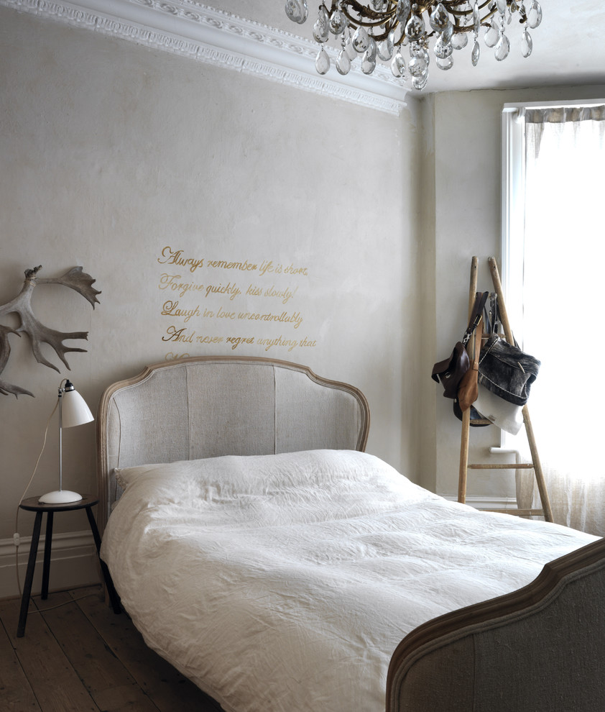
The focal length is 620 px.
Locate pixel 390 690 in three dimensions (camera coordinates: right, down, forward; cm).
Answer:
(15, 58, 108)

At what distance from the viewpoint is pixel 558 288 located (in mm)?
3635

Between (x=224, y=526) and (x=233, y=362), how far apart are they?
1.04 metres

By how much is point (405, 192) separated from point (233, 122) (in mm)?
1203

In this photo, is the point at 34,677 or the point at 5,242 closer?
the point at 34,677

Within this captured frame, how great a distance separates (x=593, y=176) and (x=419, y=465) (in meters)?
2.00

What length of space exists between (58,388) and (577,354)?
280 centimetres

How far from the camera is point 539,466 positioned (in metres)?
3.43

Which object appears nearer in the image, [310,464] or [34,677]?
[34,677]

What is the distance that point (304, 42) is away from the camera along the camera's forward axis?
3.32m

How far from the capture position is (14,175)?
8.91 feet

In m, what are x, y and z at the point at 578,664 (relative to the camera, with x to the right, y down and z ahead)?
(0.48, 0.53, 1.07)

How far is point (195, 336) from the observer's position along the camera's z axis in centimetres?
317

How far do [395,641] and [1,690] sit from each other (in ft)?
4.60

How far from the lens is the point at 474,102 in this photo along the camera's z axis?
3.83 metres

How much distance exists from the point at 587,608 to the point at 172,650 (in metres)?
1.18

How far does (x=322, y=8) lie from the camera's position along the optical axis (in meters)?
1.79

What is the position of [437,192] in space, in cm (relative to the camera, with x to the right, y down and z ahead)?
(83, -101, 383)

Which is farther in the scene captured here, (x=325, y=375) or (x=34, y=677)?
(x=325, y=375)

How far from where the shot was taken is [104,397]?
2.78 m

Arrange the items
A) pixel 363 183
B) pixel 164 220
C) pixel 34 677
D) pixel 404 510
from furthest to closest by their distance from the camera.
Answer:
pixel 363 183
pixel 164 220
pixel 404 510
pixel 34 677

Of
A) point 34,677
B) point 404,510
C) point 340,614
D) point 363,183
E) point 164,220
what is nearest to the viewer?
point 340,614

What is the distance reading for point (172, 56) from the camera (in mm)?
3102
